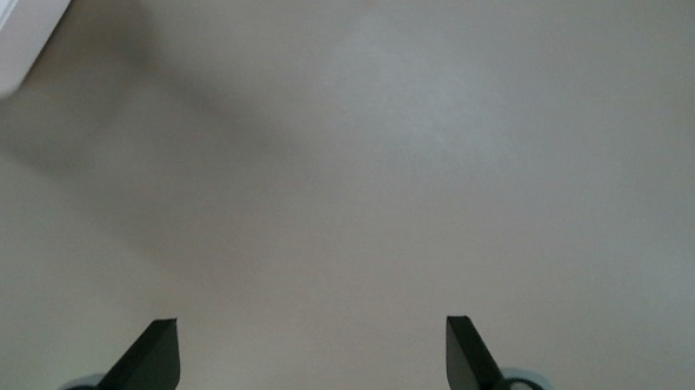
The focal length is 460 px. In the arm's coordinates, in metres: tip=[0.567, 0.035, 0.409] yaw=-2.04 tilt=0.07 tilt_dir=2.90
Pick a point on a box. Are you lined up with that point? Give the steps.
Box: pixel (15, 6)
Spot straight below the gripper: (325, 148)
Offset right in the image ≈ -0.269 m
Offset up in the image ≈ 0.155 m
Image right, in the arm's axes = (cos(yaw), sin(yaw)) = (cos(-2.04), sin(-2.04)) = (-0.452, -0.892)
Image up, in the arm's axes = (-sin(yaw), cos(yaw)) = (0.892, -0.452)
Move = offset right × image right + offset up × image up = -0.269 × (-0.452, -0.892) + 0.155 × (0.892, -0.452) = (0.260, 0.170) m
Target = tip + move = (0.567, 0.035) + (0.260, 0.170) = (0.827, 0.205) m
Distance to move = √(0.260² + 0.170²) = 0.311 m
Lined up (within 0.02 m)? 0.311 ≥ 0.02, so no
